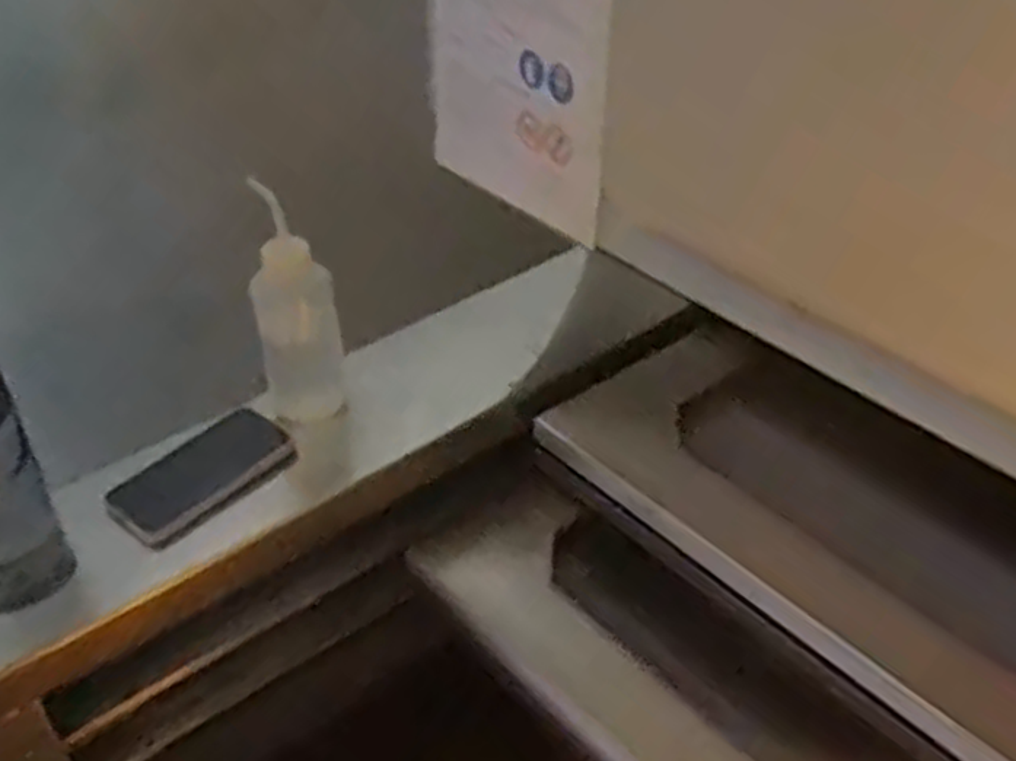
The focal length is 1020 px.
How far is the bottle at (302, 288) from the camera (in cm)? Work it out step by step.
Edge pixels: (259, 179), (305, 427)
True size ≈ 23.3 cm
Apparent size = sqrt((305 - 259)^2 + (427 - 179)^2) = 252 px
Depth = focal length * true size / apparent size = 1020 * 23.3 / 252 = 94.3 cm
